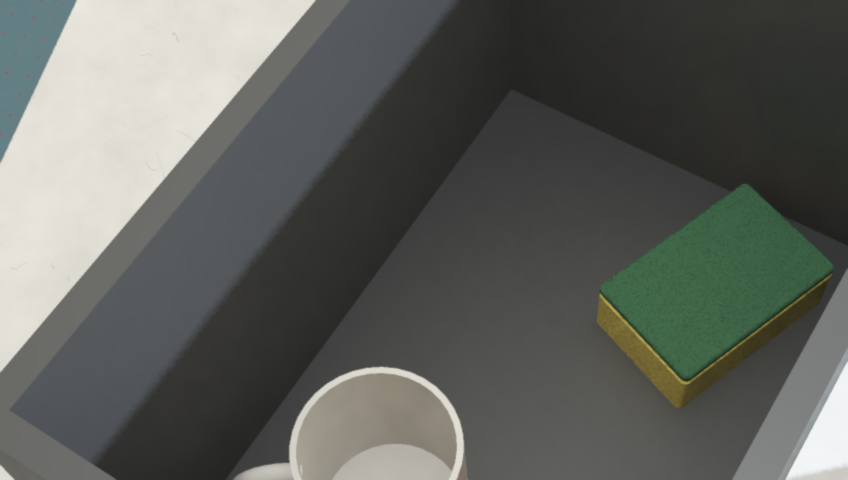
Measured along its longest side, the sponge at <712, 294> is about 0.11m.
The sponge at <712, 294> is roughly 0.07m across.
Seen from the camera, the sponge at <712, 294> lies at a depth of 0.68m.
